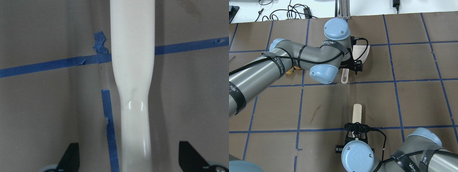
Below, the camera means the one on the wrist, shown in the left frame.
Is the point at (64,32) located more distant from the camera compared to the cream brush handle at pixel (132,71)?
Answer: Yes.
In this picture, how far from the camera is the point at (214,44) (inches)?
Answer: 7.4 in.
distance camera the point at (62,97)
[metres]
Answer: 0.197 m.
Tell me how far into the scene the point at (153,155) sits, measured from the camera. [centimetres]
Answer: 19.2 cm.
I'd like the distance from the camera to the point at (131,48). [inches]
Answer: 5.7 in.
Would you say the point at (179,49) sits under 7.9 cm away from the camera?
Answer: No.
